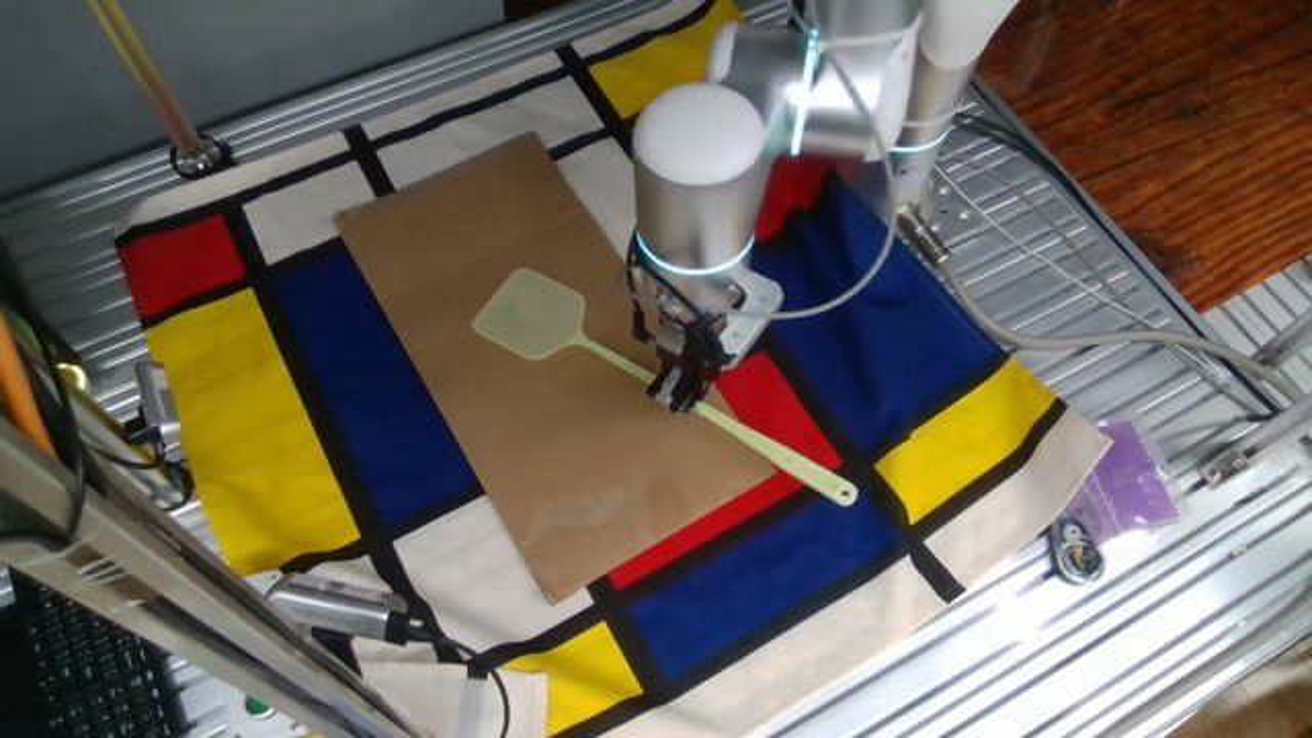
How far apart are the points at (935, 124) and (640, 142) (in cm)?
50.2
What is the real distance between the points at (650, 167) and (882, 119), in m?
0.201
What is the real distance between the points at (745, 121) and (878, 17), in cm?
15.0
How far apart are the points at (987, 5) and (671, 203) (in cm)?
42.3
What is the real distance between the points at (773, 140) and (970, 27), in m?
0.324
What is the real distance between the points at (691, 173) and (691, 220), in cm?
5.2
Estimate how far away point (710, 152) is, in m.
0.654
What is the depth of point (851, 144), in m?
0.770
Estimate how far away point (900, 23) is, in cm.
71.4
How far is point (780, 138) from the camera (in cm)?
74.5
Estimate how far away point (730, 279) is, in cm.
80.0
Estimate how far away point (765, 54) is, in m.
0.744
